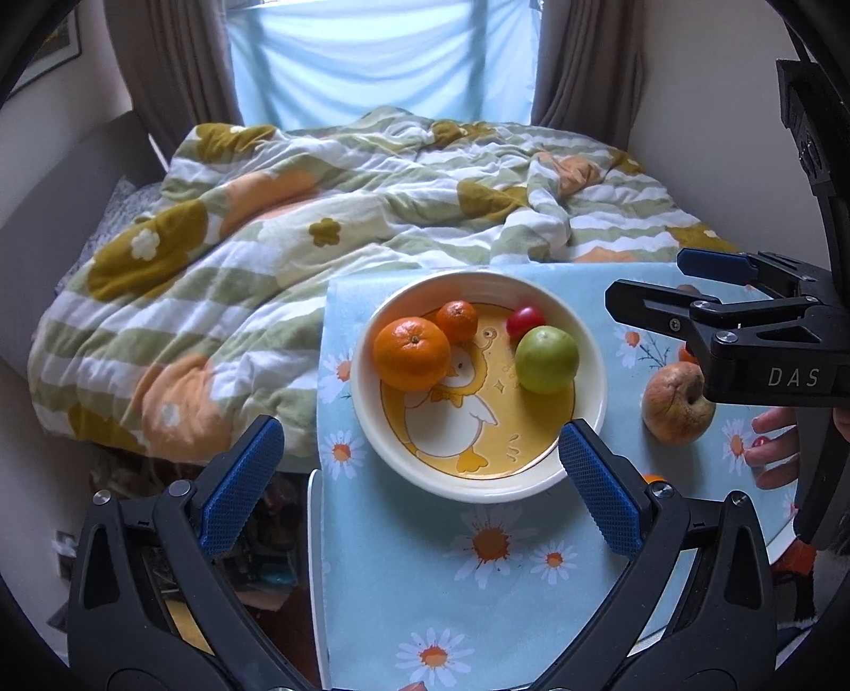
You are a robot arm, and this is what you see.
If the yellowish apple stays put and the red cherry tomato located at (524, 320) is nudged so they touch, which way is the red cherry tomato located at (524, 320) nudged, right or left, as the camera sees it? Right
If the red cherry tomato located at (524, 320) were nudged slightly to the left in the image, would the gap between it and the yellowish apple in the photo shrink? No
